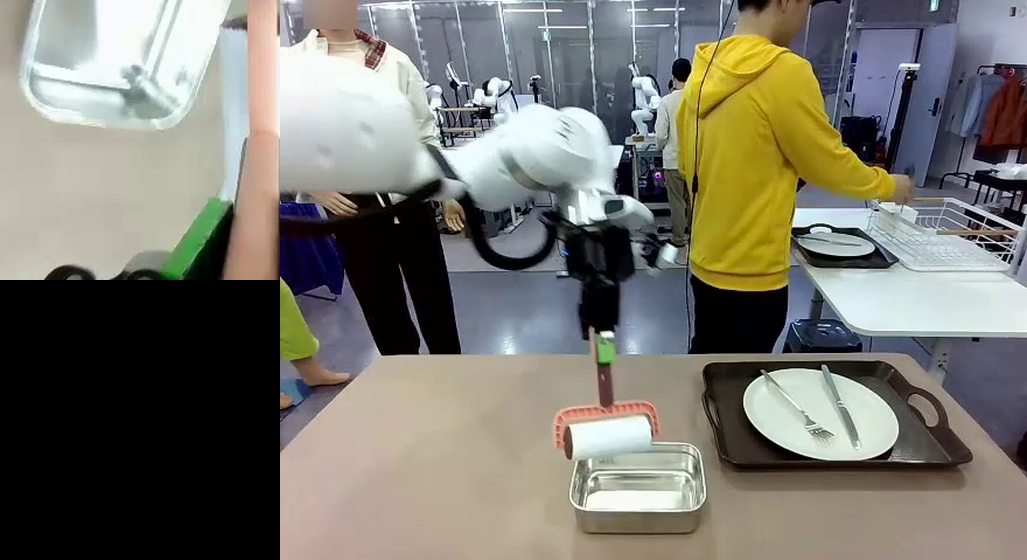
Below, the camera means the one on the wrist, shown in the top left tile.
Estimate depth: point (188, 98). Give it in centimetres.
Around 33.7 cm

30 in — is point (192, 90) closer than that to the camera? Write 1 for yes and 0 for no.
1

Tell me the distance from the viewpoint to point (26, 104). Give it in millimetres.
Around 350 mm

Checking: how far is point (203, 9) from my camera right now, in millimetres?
Around 324 mm

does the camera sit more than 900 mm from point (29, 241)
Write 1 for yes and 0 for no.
0

